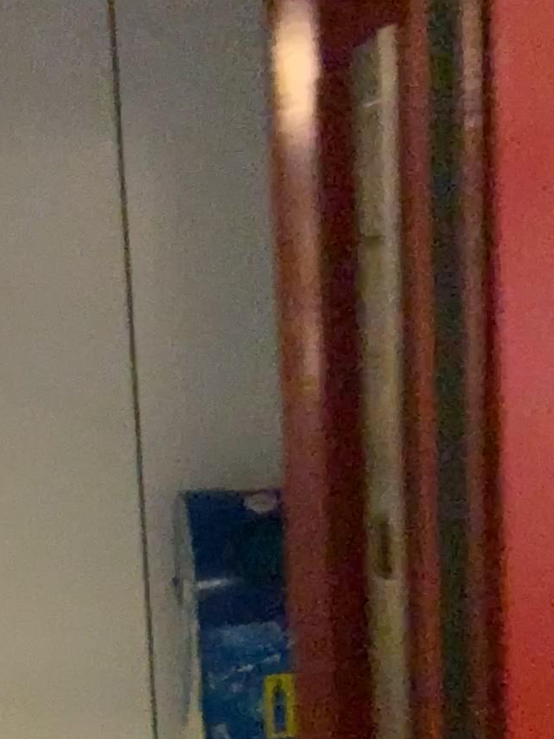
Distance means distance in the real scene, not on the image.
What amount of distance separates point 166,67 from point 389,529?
8.94ft

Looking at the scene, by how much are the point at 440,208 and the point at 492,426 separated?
0.05m

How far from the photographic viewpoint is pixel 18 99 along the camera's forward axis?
289 cm

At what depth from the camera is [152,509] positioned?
300 cm

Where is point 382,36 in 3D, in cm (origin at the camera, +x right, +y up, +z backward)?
(2, 7, -29)

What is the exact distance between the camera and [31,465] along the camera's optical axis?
9.67ft

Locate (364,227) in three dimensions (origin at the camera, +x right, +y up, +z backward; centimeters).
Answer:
(2, 3, -31)

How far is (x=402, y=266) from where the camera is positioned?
0.31m

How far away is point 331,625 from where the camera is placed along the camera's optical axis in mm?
335

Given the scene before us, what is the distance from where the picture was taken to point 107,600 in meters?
2.99

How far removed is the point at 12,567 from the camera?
2.96 meters

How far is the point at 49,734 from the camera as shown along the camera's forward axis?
118 inches

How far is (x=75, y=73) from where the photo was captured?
2.91 metres

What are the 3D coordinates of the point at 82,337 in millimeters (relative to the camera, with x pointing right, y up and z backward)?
(-419, 69, -2947)
